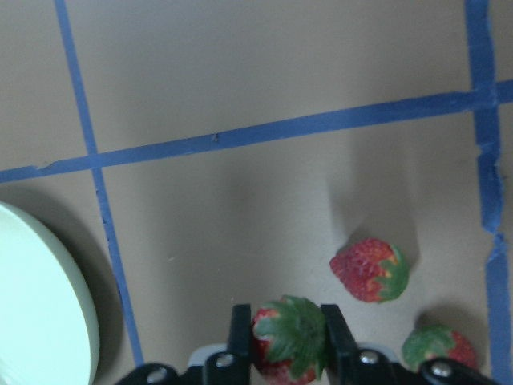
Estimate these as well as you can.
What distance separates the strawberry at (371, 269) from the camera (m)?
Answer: roughly 0.171 metres
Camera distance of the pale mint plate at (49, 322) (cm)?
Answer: roughly 30.6 centimetres
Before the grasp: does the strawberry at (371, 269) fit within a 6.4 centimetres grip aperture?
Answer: yep
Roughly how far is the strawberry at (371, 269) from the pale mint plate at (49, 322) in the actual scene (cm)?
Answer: roughly 27.1 centimetres
